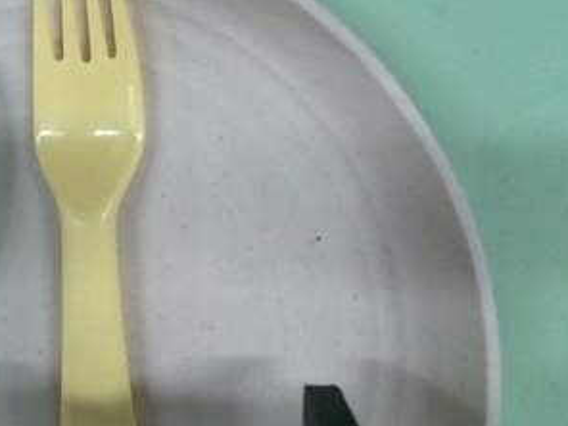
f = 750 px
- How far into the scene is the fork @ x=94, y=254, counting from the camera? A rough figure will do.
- 6 inches
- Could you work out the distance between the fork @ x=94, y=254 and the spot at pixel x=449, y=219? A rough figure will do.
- 3 inches
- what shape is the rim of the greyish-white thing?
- it's curved, like part of a circle.
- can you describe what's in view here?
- a light yellow fork is lying on a greyish-white plate, which has a few small specks on it. the plate sits on a plain green surface, and something black pokes in at the bottom edge, probably part of the gripper.
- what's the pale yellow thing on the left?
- a fork
